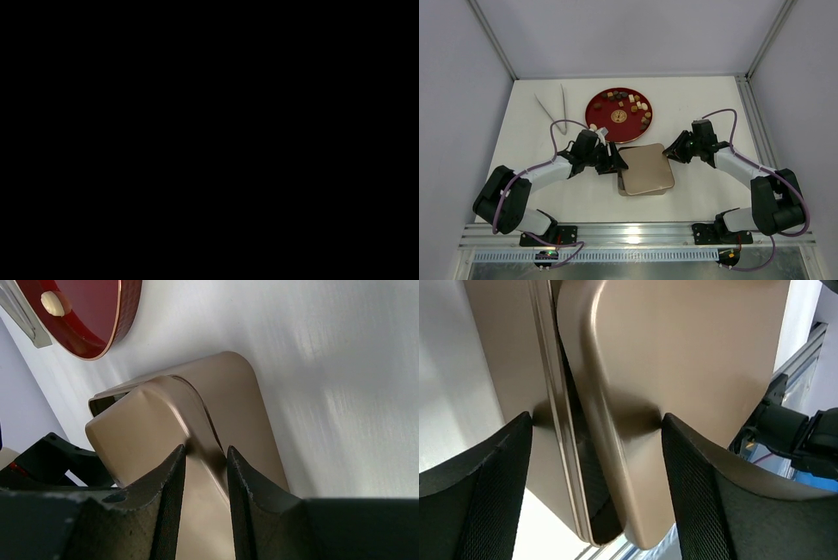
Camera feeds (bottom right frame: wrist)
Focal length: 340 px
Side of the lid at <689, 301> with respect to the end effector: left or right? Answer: right
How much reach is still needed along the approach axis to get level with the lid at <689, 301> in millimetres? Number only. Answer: 31
